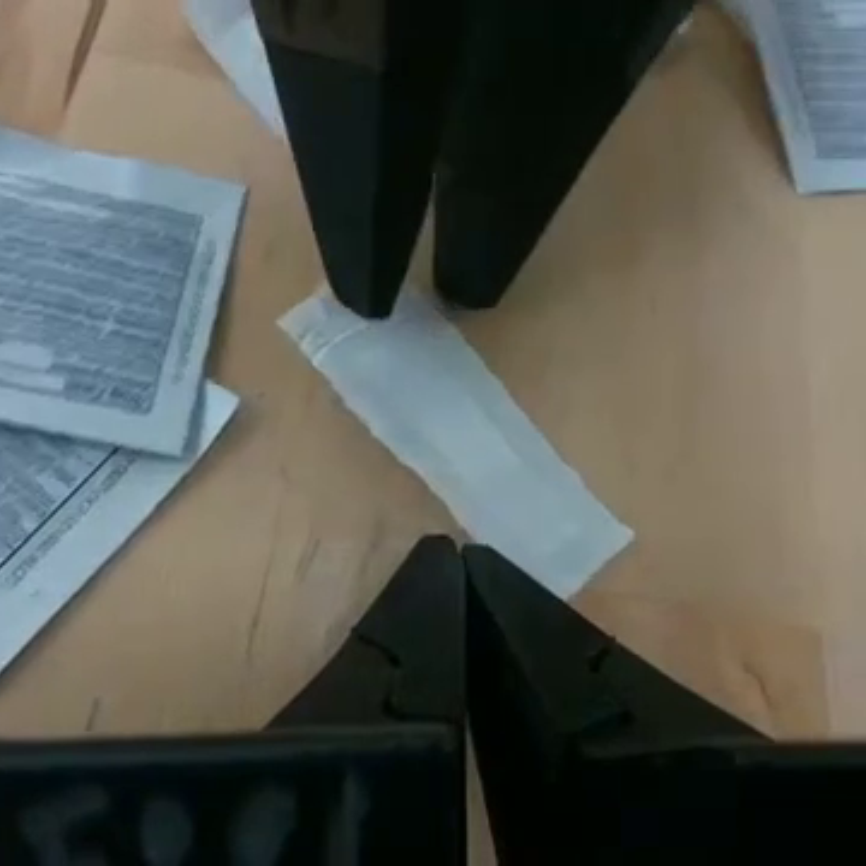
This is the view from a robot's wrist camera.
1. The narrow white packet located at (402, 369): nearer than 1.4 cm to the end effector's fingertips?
nope
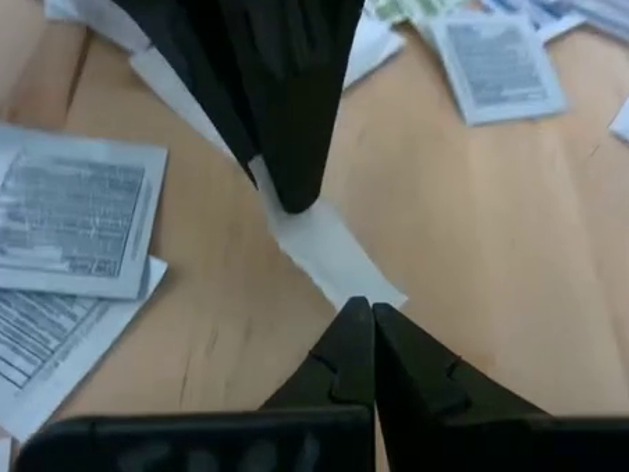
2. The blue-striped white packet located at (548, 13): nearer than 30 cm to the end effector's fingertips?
yep
